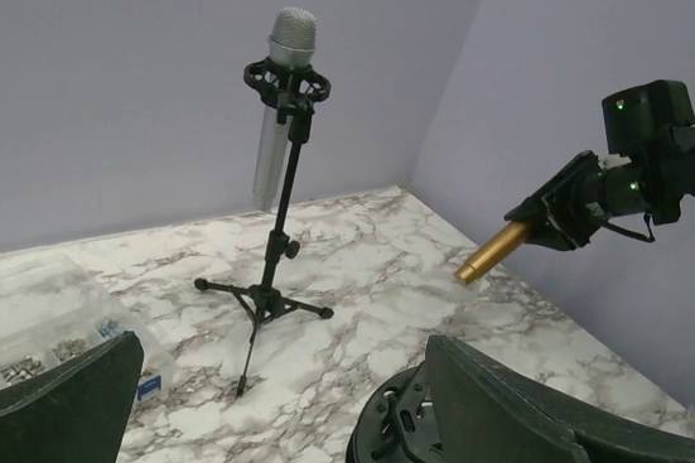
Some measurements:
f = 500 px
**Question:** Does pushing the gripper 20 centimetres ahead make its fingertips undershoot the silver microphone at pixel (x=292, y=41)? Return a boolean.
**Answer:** True

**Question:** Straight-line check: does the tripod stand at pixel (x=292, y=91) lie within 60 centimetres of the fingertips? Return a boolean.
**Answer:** True

